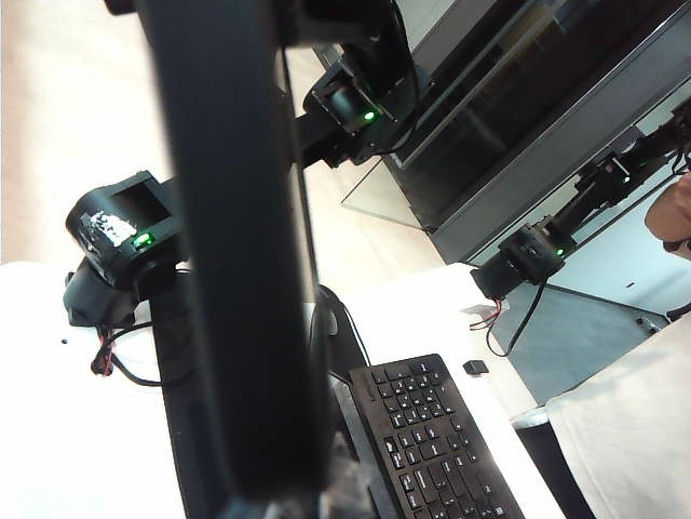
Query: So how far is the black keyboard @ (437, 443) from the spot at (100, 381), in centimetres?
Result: about 37.6 cm
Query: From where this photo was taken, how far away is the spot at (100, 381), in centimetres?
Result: about 40.7 cm
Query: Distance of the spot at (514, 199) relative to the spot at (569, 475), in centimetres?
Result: about 250.1 cm
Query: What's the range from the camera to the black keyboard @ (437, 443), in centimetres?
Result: about 58.6 cm
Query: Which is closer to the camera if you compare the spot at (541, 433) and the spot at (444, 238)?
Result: the spot at (541, 433)
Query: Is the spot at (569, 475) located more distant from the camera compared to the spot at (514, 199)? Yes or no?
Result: no
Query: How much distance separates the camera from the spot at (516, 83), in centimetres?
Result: about 300.7 cm
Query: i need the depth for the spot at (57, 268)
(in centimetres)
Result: about 44.9 cm
